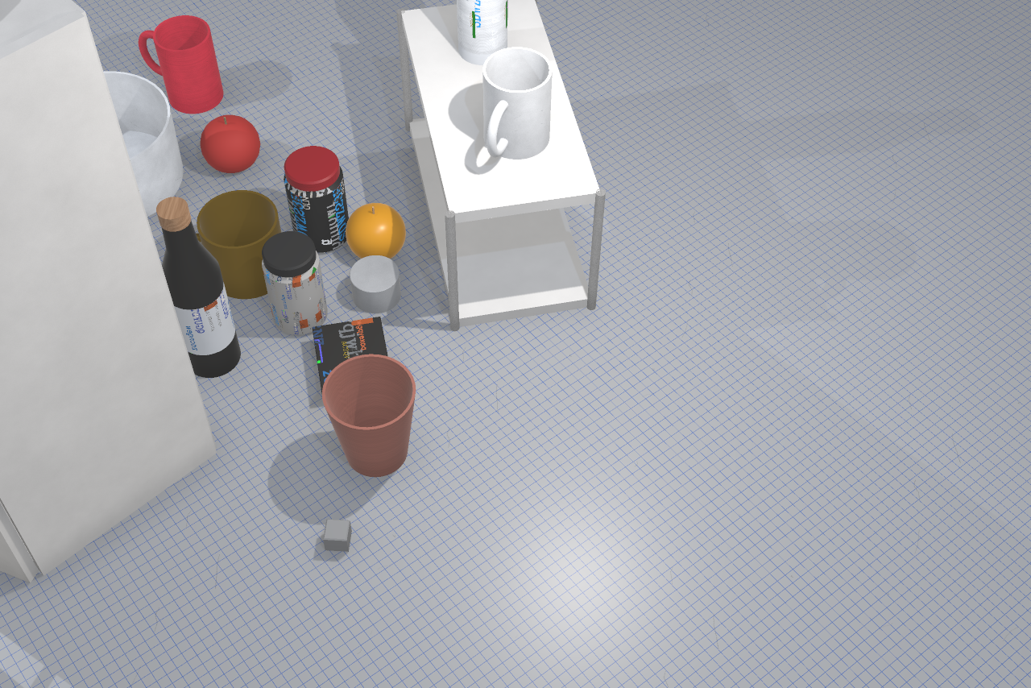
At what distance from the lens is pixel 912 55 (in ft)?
5.83

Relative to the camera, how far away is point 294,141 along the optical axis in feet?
5.47

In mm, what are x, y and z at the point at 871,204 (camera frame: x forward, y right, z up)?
(1607, 428, 168)

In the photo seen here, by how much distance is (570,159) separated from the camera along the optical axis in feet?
4.56

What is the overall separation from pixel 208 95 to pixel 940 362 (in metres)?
0.94

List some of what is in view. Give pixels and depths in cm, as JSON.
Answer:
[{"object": "block", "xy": [337, 535], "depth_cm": 129.3}]

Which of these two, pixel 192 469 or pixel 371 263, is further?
pixel 371 263

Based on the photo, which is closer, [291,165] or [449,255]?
[449,255]

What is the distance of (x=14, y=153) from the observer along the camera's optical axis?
0.97 m

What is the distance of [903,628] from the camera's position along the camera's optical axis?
1.26 m

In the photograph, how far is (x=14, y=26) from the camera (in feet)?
3.07

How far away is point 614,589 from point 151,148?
72.7cm

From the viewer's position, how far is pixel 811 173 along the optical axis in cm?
163.9

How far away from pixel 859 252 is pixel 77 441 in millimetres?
892

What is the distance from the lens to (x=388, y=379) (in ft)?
4.41

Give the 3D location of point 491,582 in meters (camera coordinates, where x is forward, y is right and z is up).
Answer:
(1.289, -0.023, -0.230)

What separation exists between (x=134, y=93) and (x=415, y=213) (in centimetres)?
37.4
